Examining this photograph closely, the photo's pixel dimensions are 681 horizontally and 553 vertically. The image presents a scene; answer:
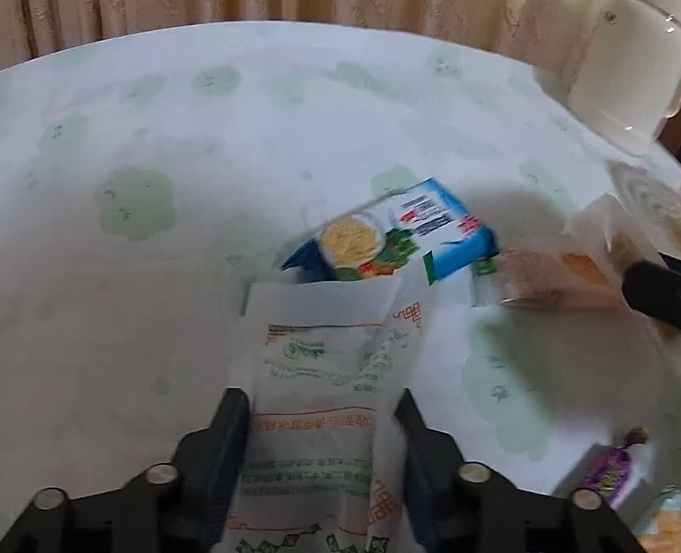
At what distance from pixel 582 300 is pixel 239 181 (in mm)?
195

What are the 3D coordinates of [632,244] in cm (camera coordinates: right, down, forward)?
(11.9, -1.5, 12.8)

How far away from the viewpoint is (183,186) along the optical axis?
0.202 metres

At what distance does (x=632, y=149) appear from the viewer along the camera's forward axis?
0.358 m

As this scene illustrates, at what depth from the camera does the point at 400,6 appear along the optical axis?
0.732 m

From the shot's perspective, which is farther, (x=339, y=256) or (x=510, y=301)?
(x=510, y=301)

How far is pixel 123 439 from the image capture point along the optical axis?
0.375 ft

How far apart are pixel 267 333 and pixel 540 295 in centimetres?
12.7

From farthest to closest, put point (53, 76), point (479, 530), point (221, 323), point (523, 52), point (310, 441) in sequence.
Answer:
point (523, 52)
point (53, 76)
point (221, 323)
point (310, 441)
point (479, 530)

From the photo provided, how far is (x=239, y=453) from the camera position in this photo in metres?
0.096

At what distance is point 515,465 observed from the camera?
127 mm

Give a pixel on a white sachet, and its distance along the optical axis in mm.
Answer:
(321, 439), 105 mm

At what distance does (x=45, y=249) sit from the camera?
162mm

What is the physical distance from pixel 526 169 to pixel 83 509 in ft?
1.036

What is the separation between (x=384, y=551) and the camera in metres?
0.088

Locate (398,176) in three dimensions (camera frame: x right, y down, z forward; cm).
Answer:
(3.5, -6.1, 23.2)

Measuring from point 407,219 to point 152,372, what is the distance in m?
0.125

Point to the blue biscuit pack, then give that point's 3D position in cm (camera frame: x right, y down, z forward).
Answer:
(391,241), at (2.2, -1.5, 16.4)

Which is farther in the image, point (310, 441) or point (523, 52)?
point (523, 52)
